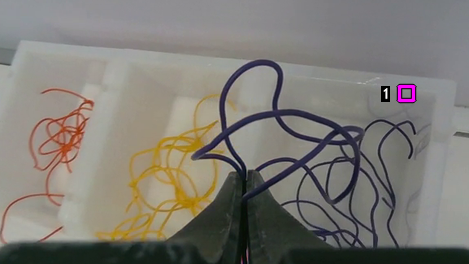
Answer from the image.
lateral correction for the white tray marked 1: 0.101 meters right.
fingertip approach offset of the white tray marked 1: 0.076 meters.
